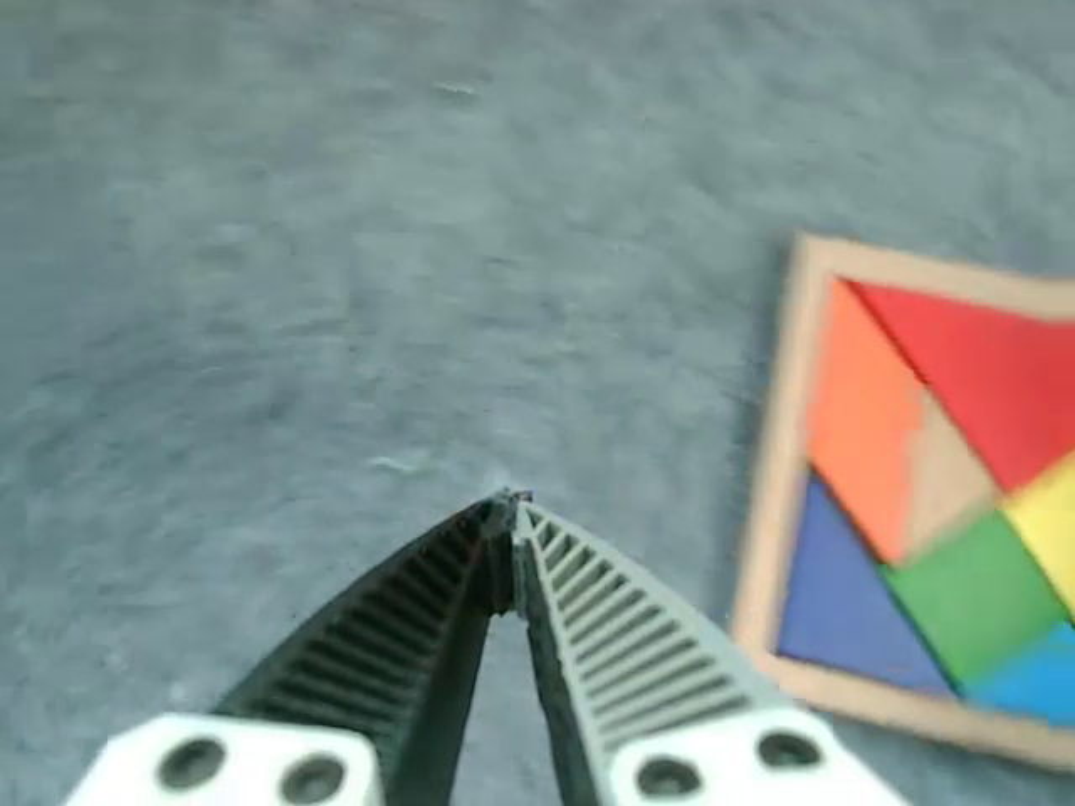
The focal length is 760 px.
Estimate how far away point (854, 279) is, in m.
0.207
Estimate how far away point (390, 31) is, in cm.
22.3
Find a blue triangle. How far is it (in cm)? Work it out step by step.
Position in the image: (845, 622)
Edge pixels: (780, 644), (884, 582)
Size in pixels = √((884 − 780)² + (644 − 582)²) = 121 px
Physical size ≈ 3.2 cm
Depth = focal length × physical size ÷ size in pixels = 760 × 3.2 ÷ 121 = 20.1 cm
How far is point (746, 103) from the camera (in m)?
0.219
